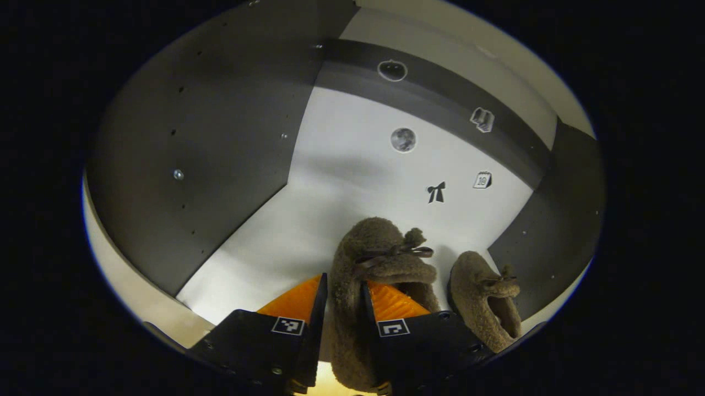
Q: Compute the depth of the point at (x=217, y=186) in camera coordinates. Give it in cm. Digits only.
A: 11.9
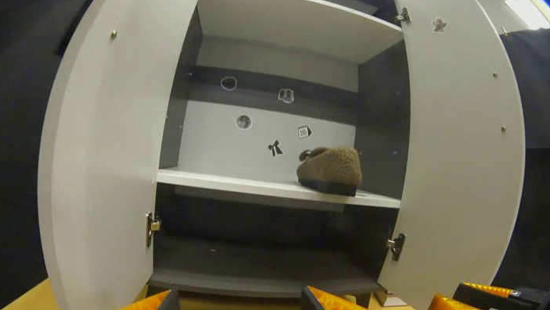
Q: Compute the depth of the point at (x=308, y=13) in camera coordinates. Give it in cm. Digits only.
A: 54.8
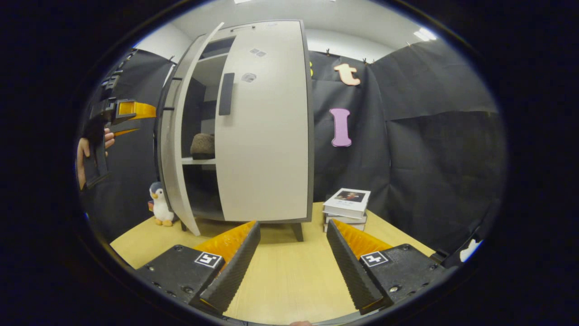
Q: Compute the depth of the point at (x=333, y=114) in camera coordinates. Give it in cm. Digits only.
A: 90.1
